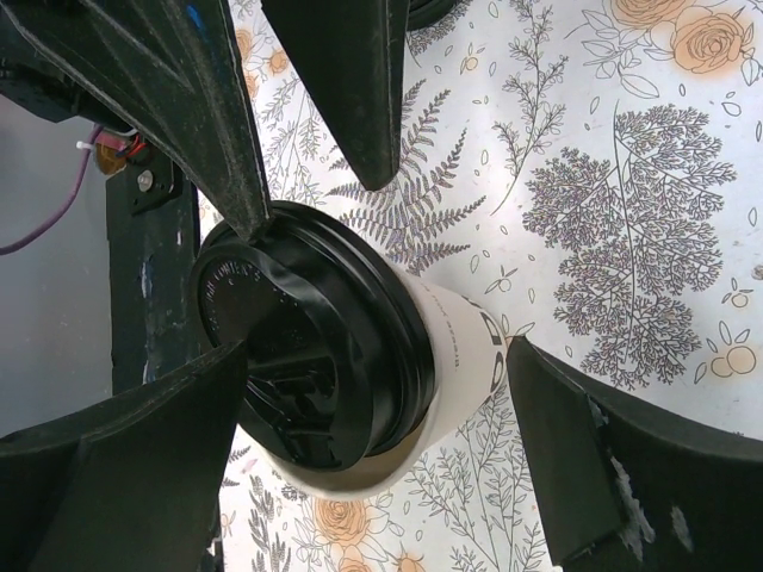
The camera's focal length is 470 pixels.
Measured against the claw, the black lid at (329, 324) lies left.
